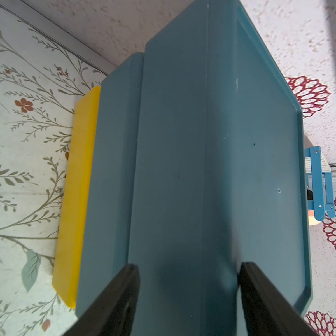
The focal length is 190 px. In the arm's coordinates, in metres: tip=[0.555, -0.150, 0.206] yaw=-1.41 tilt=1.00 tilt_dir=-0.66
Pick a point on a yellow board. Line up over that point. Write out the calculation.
Yellow board: at (77, 189)
Going straight down, the gripper lands at: (193, 272)
Gap right in the image ≈ -0.012 m
Gap up in the image ≈ 0.041 m
Image right, in the arm's axes = (cos(yaw), sin(yaw)) = (cos(-1.41), sin(-1.41)) = (0.160, -0.987)
Image up, in the arm's axes = (-sin(yaw), cos(yaw)) = (0.987, 0.160)
Move = gap right × image right + gap up × image up = -0.012 × (0.160, -0.987) + 0.041 × (0.987, 0.160) = (0.039, 0.018) m
Goal = tip + move = (0.555, -0.150) + (0.039, 0.018) = (0.594, -0.132) m
Distance to move = √(0.039² + 0.018²) = 0.043 m
Lined up already (within 0.02 m)? 0.043 ≥ 0.02, so no
